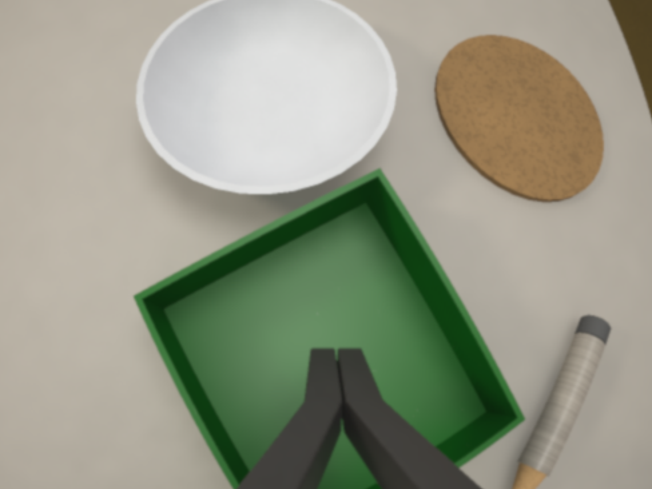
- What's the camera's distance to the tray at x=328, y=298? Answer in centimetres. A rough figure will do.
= 17
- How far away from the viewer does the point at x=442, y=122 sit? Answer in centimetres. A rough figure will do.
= 20
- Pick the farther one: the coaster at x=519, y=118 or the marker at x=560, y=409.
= coaster
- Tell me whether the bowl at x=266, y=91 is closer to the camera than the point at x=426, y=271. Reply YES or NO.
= NO.
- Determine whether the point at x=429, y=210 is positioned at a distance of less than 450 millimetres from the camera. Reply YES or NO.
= YES.
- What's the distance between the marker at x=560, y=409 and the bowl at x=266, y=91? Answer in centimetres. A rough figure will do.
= 19
